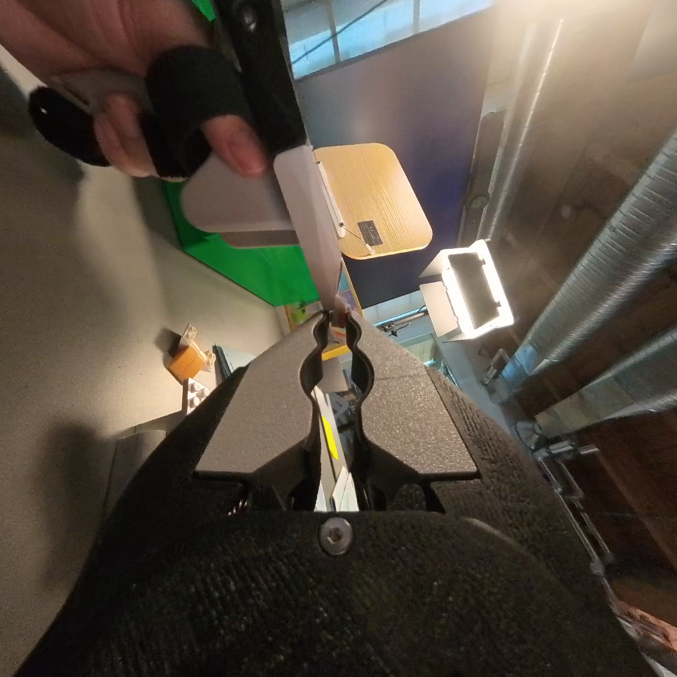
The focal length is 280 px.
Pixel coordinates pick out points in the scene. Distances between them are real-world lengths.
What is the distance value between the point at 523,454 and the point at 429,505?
1.08 inches

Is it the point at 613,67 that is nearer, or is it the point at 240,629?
the point at 240,629

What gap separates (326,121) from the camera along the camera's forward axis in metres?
1.366

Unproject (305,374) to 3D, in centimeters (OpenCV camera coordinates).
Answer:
(-1.1, 1.2, 9.7)

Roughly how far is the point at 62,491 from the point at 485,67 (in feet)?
6.509

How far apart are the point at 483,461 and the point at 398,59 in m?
1.734

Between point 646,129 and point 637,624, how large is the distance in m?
4.886

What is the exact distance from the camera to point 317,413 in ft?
0.260

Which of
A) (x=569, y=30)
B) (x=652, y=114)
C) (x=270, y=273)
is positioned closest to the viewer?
(x=270, y=273)

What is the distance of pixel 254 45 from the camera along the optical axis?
0.091 m

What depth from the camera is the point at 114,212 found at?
168 mm

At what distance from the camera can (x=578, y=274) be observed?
231.5 centimetres

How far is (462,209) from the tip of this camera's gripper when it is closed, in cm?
222.4

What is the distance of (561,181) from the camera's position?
8.569ft

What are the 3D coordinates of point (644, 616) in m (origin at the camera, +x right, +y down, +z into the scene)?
(3.409, 3.098, 3.169)

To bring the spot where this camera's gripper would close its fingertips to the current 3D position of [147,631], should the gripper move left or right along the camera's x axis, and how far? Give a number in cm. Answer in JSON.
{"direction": "left", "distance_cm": 2.7}

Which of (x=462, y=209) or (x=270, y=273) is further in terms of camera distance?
(x=462, y=209)

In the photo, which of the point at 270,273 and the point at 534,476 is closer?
the point at 534,476

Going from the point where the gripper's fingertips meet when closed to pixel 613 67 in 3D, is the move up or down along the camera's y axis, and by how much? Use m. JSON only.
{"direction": "up", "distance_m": 1.834}

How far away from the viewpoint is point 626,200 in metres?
1.772

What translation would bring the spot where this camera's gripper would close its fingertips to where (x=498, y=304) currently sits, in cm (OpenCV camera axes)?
(36.3, -6.3, 48.9)

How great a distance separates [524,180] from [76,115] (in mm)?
3876

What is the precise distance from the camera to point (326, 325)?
0.421 feet

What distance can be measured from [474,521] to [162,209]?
0.898ft

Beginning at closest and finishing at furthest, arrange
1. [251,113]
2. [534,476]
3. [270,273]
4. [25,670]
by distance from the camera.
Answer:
1. [25,670]
2. [534,476]
3. [251,113]
4. [270,273]

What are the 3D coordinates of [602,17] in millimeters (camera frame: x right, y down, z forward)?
(1744, -2124, 1877)

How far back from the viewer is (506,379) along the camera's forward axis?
417.0 centimetres
